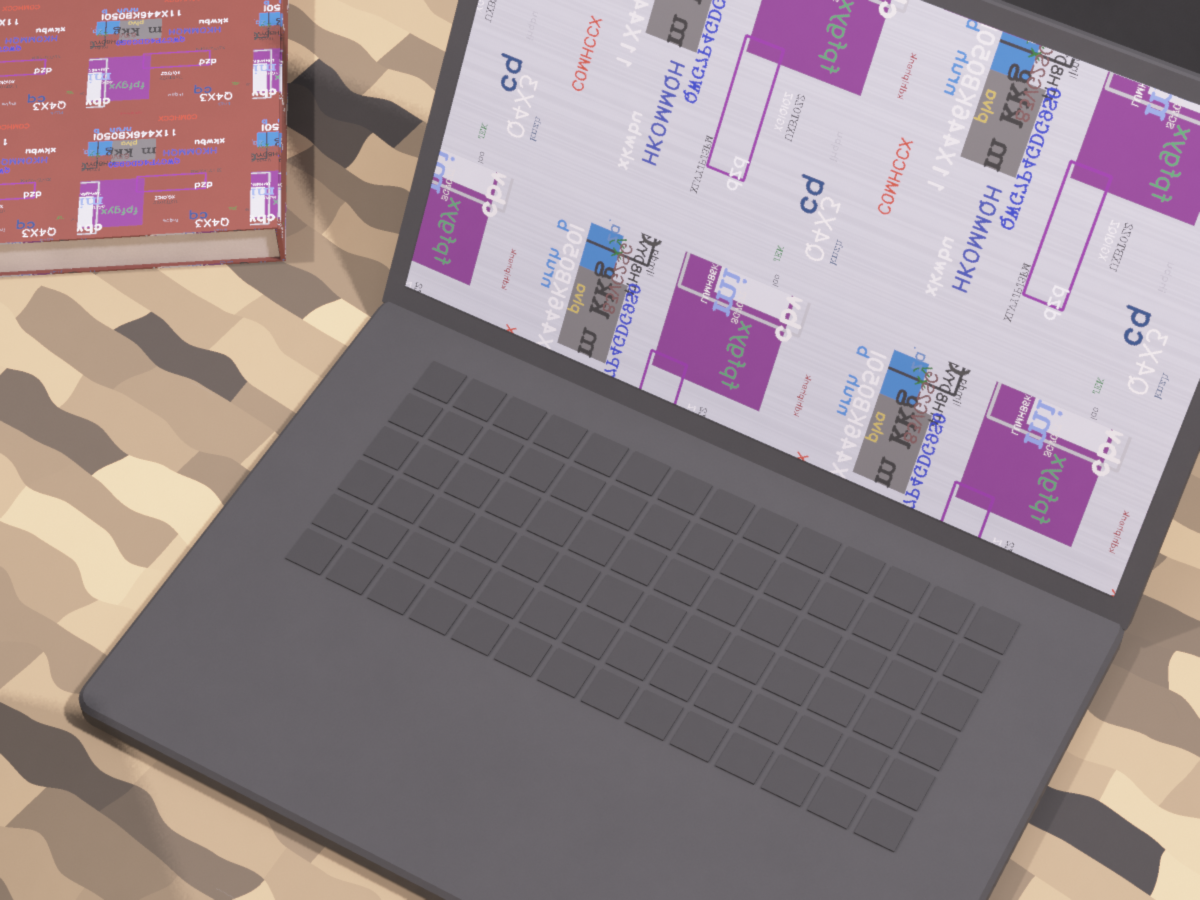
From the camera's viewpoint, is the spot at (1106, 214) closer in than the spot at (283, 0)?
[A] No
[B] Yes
B
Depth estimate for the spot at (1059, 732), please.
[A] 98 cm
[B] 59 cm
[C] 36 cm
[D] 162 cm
A
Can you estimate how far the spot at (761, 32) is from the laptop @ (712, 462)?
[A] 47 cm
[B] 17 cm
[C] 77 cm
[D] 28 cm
B
